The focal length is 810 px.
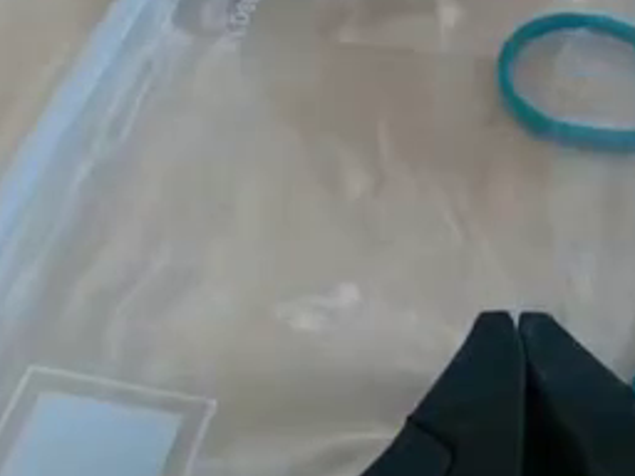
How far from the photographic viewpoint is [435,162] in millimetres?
122

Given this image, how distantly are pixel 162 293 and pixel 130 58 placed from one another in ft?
0.157

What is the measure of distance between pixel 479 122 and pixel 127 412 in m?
0.066

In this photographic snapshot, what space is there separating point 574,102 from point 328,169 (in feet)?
0.133

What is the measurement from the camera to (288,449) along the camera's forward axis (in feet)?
0.337

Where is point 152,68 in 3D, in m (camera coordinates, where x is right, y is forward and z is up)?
(-0.027, 0.142, 0.029)

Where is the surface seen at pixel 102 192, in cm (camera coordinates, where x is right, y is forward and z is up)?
(-3.2, 12.9, 0.7)

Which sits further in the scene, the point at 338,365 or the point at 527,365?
the point at 338,365

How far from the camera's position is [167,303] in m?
0.117

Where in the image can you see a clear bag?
(383, 261)

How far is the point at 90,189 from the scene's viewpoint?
5.12 inches

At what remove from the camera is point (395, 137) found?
12.6 centimetres

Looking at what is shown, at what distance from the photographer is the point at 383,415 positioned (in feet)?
0.337

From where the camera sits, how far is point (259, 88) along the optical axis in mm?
136

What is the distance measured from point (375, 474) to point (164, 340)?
56mm

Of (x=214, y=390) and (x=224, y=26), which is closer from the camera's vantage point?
(x=214, y=390)

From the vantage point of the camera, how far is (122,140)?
5.29 inches
